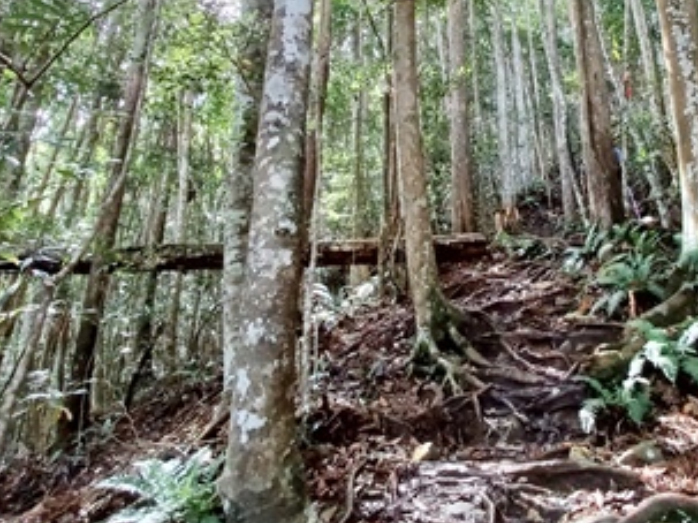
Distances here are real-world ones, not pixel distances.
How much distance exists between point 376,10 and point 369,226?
21.3ft

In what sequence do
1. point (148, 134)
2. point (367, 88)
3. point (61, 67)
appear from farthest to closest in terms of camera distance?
point (148, 134), point (367, 88), point (61, 67)

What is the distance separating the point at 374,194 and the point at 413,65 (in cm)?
1023

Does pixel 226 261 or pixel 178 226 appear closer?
pixel 226 261

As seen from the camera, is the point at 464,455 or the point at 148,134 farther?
the point at 148,134

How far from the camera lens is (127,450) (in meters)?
7.49

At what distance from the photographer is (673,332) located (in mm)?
4966

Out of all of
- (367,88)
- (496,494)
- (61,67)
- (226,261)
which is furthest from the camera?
(367,88)

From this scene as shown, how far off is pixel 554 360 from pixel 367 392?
1.68 metres

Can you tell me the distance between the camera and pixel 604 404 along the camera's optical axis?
4560 mm

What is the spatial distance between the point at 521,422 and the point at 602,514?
151cm

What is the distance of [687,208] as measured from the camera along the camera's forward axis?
18.6 feet

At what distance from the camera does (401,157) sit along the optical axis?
20.1 feet

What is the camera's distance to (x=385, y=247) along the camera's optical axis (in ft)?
27.0

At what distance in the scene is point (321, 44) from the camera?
628 cm

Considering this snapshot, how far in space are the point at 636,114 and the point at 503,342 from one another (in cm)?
503

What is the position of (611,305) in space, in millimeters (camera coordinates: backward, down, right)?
(-5932, 434, 2537)

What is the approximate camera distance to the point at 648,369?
15.5ft

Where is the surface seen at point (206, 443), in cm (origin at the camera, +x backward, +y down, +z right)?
(-603, 149, -113)

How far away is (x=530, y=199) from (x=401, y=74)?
35.8 feet

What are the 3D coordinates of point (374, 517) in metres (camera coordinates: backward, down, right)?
(-4.06, 1.49, 0.19)

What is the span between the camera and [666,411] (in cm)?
442

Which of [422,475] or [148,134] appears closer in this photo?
[422,475]
